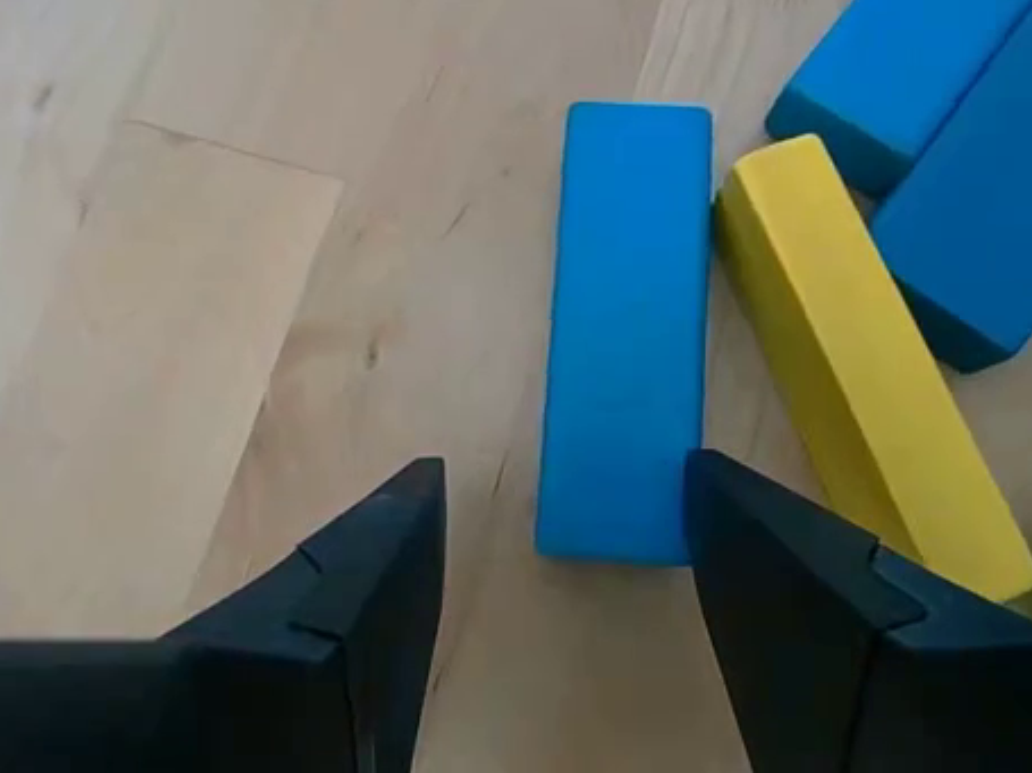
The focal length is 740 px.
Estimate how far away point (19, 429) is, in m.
0.134
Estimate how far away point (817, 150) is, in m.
0.109
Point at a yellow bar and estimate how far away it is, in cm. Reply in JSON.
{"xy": [899, 463], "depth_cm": 10.0}
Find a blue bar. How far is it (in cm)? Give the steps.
Pixel: (631, 282)
Edges: (612, 561), (645, 104)
Apparent span = √((645 - 612)² + (561 - 104)²) = 458 px
True span ≈ 7.4 cm
Depth = focal length × true span / apparent span = 740 × 7.4 / 458 = 12.0 cm
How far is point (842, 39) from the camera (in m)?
0.122
